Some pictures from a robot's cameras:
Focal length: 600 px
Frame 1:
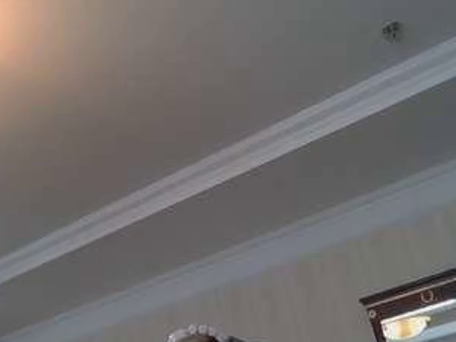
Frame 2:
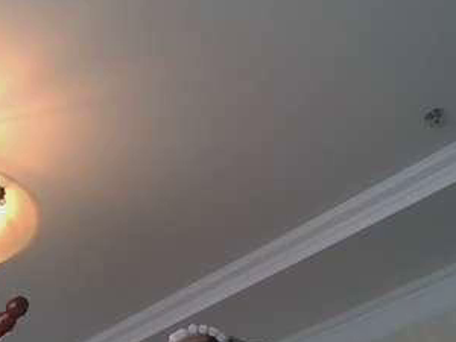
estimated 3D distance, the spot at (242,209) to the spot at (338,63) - 0.89 m
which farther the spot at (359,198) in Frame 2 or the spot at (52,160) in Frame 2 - the spot at (359,198) in Frame 2
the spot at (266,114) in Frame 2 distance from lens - 2.28 m
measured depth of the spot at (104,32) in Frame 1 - 2.21 m
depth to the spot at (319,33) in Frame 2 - 2.01 m
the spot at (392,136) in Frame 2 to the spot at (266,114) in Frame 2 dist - 0.62 m
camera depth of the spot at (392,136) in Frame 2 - 2.56 m
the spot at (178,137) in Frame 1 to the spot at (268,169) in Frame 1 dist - 0.52 m
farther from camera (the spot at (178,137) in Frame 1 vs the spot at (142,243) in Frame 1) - the spot at (142,243) in Frame 1
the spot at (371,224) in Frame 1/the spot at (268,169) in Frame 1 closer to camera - the spot at (268,169) in Frame 1
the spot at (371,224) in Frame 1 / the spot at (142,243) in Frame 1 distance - 1.43 m
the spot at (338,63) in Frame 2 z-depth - 2.14 m
